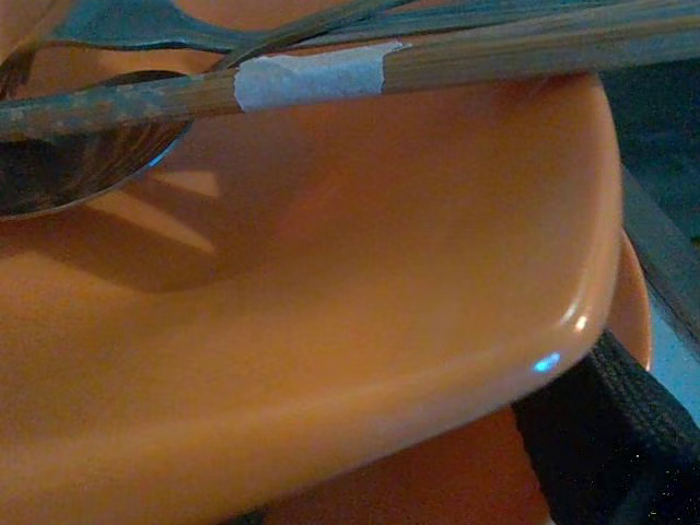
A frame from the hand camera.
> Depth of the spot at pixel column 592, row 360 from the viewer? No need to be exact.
about 3 inches
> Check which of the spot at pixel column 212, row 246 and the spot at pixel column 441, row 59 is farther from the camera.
the spot at pixel column 212, row 246
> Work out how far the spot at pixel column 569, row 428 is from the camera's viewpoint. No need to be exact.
about 3 inches
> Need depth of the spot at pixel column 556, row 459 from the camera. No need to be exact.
about 3 inches
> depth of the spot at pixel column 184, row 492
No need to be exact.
about 2 inches
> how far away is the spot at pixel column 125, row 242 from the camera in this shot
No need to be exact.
about 5 inches
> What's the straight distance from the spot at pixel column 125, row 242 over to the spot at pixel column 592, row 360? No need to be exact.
about 4 inches
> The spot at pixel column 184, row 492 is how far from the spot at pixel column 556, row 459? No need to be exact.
about 2 inches
